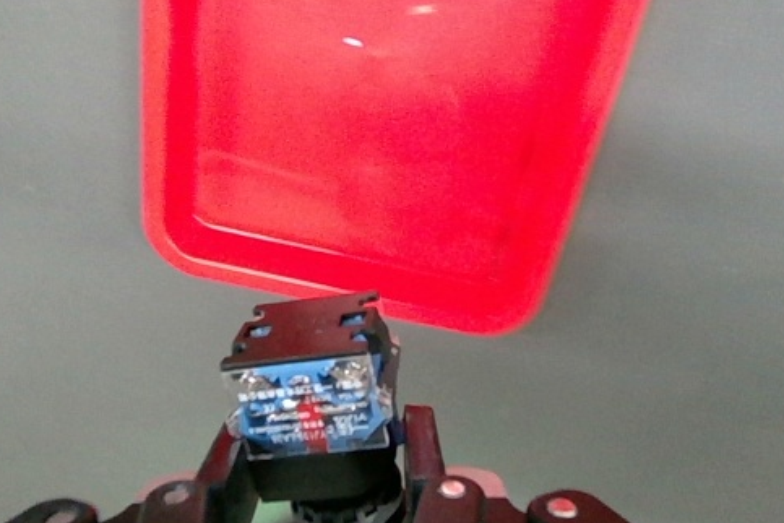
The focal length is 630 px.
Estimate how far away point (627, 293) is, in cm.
42.7
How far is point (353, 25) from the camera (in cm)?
36.8
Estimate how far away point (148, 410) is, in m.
0.534
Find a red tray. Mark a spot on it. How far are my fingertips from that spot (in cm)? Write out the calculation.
Where the fingertips would meet: at (332, 470), depth ~ 16.4 cm
Red tray: at (390, 23), depth ~ 36.6 cm
Forward = object depth - fingertip depth = 36.6 - 16.4 = 20.2 cm
Right of the fingertips ~ 2.1 cm
Down from the fingertips ~ -18.4 cm
Distance = sqrt(forward**2 + right**2 + down**2) = sqrt(20.2**2 + 2.1**2 + (-18.4)**2) = 27.4 cm
